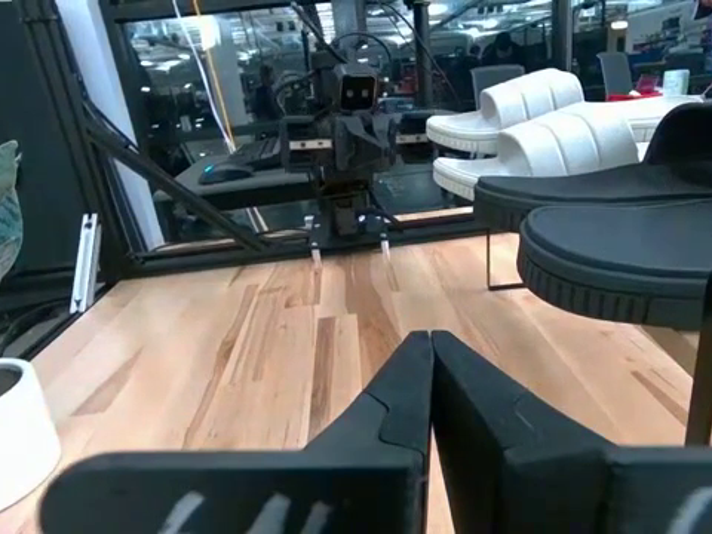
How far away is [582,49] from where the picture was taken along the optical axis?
143.22 inches

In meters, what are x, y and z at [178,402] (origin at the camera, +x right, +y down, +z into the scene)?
(-0.157, 0.121, 0.438)

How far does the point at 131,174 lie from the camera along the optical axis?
770 mm

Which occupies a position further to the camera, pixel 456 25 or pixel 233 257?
pixel 456 25

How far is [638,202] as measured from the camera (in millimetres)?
305

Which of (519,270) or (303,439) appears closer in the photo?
(519,270)

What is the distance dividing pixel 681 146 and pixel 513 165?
0.396 ft

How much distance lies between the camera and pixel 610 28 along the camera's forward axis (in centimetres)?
353.6

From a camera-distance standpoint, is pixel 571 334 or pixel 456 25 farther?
pixel 456 25

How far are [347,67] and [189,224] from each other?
40.5 cm

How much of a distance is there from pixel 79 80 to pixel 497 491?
2.714 ft

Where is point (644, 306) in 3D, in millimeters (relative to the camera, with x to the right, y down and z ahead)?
(138, 19, 219)

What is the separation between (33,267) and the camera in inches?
32.66

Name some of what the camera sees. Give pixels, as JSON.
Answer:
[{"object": "shelf", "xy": [709, 349]}]

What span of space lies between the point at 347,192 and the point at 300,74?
18.0 cm

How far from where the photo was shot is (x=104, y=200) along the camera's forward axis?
74.6 cm

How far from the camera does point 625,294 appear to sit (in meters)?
0.224

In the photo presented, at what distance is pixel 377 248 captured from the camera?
0.769 m
